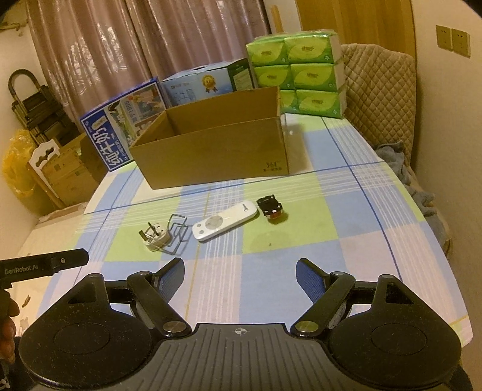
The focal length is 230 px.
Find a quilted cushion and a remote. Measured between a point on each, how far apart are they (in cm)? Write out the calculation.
Quilted cushion: at (380, 75), depth ≈ 58.4 cm
Remote: at (213, 226), depth ≈ 37.2 cm
Offset in the image plane ≈ 74.0 cm
Depth offset = 58.4 − 37.2 = 21.2 cm
Distance = √(offset in the image plane² + depth offset²) = √(74.0² + 21.2²) = 77.0 cm
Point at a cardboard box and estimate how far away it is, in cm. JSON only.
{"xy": [230, 136], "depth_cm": 39.2}
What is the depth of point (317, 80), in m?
0.51
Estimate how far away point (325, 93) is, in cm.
52.3
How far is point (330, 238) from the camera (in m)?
0.31
